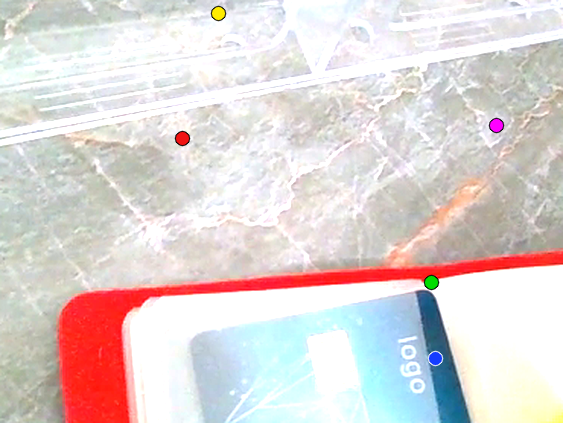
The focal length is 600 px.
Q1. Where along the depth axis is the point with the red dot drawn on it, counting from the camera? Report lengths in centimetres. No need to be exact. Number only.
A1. 14

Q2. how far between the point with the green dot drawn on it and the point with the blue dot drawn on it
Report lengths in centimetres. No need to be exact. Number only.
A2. 2

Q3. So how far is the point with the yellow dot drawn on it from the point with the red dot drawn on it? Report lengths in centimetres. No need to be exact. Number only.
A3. 4

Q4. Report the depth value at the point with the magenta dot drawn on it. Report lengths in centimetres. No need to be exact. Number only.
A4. 17

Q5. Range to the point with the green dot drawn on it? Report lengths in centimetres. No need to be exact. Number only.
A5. 13

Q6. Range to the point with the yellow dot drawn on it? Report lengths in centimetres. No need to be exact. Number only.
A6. 15

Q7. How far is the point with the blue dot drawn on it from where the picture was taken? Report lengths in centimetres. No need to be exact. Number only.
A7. 12

